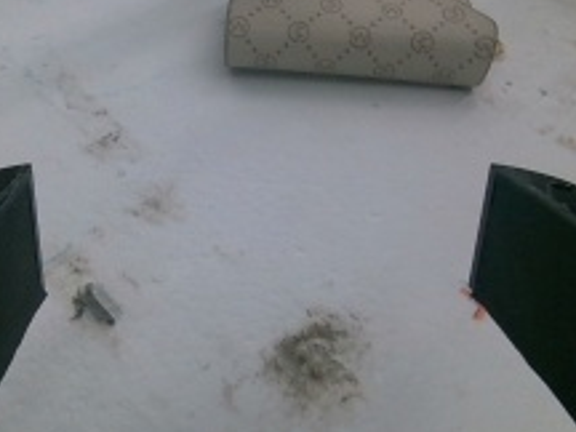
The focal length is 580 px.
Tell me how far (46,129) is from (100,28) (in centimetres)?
7.6

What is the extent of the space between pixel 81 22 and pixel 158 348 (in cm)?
18.1

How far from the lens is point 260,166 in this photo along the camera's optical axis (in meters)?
0.218

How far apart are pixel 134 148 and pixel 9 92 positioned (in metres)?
0.067

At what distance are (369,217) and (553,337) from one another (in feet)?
0.386

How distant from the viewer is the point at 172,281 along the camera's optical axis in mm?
181

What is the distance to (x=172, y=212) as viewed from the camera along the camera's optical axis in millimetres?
199

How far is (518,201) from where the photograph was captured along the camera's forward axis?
0.329 feet

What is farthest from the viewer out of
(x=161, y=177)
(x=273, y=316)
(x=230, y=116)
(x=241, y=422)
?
(x=230, y=116)

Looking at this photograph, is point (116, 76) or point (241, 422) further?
point (116, 76)

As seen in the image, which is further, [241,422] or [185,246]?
[185,246]

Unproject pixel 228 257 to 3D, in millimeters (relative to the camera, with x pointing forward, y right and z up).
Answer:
(190, -20, -14)

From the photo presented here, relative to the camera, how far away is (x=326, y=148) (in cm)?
22.9

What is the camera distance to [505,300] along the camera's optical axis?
0.341 ft

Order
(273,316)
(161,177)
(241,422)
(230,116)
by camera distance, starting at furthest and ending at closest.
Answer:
1. (230,116)
2. (161,177)
3. (273,316)
4. (241,422)

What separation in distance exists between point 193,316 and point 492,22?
0.562 ft

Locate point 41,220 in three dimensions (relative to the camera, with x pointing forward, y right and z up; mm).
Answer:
(190, -85, -2)

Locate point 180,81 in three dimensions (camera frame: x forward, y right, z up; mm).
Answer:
(247, -48, 59)

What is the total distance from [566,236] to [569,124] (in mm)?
185

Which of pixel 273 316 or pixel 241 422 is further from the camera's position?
pixel 273 316

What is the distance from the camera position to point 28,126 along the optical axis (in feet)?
0.718

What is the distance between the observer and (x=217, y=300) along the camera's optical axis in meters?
0.179

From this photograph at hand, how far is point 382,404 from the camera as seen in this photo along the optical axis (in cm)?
16.5
